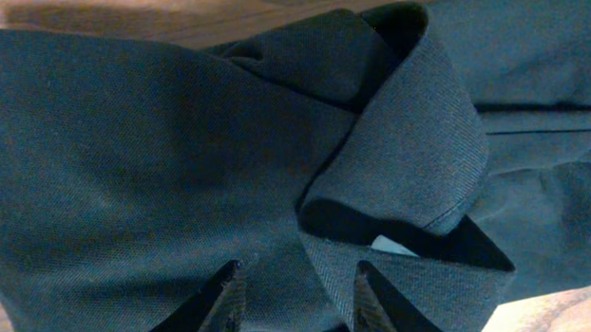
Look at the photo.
1. Estimate the distance between the camera and pixel 221,247. A rough figure will do.
roughly 0.14 m
2. In terms of distance from the camera, does pixel 569,88 exceed pixel 67,74? Answer yes or no.
yes
3. what's the gap in depth from pixel 98,303 to pixel 497,227
A rough figure will do.
roughly 0.05 m
4. For my depth test, please say which of pixel 380,303 and pixel 28,211 is the farther object.
pixel 28,211
5. Compute the norm of the vector from pixel 569,88 to pixel 380,303. A rough figure will do.
roughly 0.17 m
